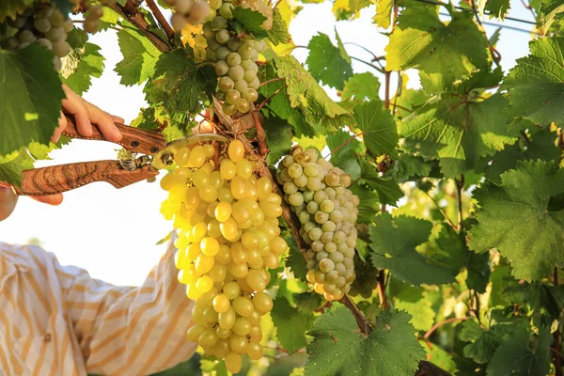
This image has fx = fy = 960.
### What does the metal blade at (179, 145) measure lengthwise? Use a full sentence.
Based on the photo, the length of the metal blade at (179, 145) is estimated at 69 mm.

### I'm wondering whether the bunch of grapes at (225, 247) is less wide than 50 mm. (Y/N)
N

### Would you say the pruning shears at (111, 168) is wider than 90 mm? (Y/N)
N

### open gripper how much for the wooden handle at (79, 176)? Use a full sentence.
A gripper closing on the wooden handle at (79, 176) needs an opening of about 22 mm.

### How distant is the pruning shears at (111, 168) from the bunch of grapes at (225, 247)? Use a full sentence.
In the real scene, the bunch of grapes at (225, 247) and the pruning shears at (111, 168) are separated by 137 mm, point to point.

